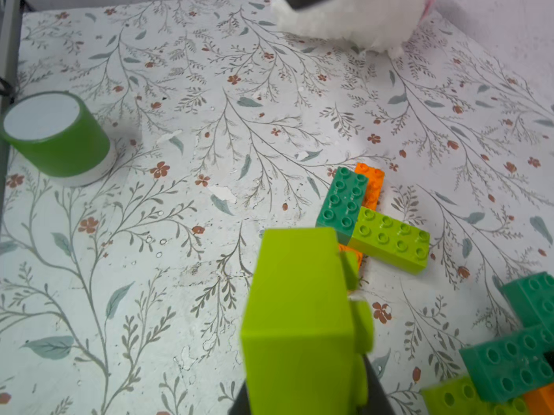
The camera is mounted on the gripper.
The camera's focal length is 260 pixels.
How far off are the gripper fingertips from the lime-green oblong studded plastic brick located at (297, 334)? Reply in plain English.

Distance from the fingertips to the lime-green oblong studded plastic brick located at (297, 334): 5.0cm.

